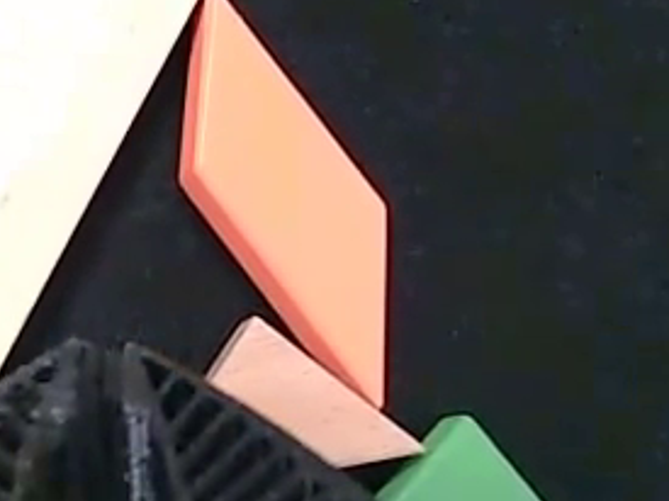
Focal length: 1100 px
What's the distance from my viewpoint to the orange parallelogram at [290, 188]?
18.4cm.
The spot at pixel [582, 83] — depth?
22.5cm.
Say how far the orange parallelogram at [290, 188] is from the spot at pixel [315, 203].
0.5cm.
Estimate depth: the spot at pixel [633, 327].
21.4cm.
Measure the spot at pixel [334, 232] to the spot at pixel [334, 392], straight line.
2.8cm.
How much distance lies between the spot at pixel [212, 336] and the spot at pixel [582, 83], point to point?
9.5cm.
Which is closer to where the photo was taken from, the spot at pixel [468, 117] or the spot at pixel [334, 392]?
The spot at pixel [334, 392].
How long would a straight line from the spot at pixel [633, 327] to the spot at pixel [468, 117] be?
4.9cm.
